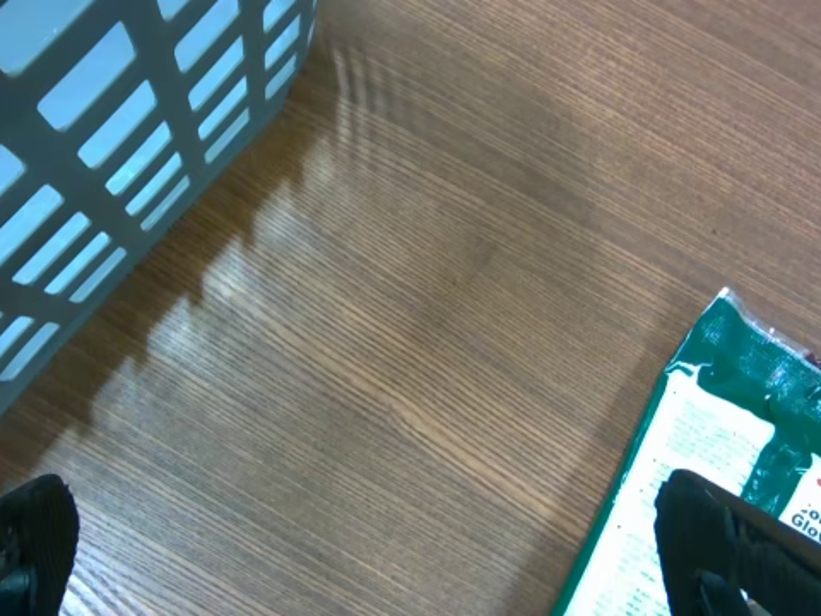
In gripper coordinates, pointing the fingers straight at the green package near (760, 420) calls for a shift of 18 cm right and 9 cm down.
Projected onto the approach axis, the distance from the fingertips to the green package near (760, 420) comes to 14 cm.
